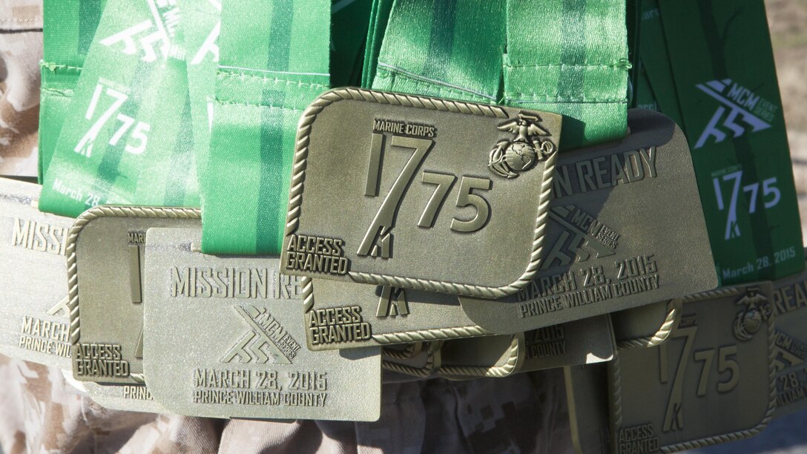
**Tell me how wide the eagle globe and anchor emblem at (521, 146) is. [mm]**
I'd say 21 mm.

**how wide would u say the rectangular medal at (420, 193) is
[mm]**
I'd estimate 78 mm.

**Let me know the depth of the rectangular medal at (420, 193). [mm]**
It's roughly 346 mm from the lens.

